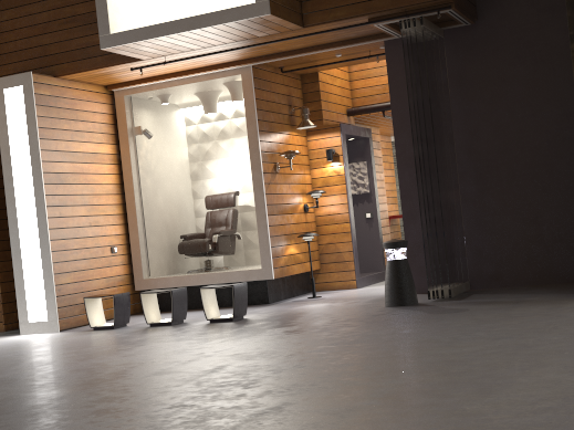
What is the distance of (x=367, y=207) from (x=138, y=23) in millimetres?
5208

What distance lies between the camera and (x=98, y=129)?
12641 millimetres

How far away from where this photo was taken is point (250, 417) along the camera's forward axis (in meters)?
4.86

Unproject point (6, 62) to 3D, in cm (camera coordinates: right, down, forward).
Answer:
(-351, -191, 1214)

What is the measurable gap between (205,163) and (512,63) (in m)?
5.00

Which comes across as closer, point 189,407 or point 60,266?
point 189,407

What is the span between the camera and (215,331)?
9.58 meters

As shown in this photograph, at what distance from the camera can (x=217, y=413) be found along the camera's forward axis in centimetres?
504

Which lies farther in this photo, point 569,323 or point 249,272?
point 249,272

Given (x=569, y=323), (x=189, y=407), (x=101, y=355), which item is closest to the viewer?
(x=189, y=407)

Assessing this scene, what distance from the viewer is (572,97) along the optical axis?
433 inches

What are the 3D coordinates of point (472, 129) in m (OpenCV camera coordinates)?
(2.13, -0.97, 11.40)

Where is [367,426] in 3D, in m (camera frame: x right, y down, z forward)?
(0.36, 0.94, 4.38)

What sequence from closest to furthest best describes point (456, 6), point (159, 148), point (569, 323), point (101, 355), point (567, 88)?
1. point (569, 323)
2. point (101, 355)
3. point (456, 6)
4. point (567, 88)
5. point (159, 148)

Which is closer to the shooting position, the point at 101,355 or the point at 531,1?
the point at 101,355

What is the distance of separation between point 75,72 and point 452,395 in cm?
807

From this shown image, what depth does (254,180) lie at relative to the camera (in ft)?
40.3

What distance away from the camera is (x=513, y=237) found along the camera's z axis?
11.3 m

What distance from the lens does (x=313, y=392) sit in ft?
17.7

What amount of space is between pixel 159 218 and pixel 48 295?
2.52 meters

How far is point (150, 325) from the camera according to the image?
10.8 metres

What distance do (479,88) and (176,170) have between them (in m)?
4.74

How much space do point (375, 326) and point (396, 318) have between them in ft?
1.76
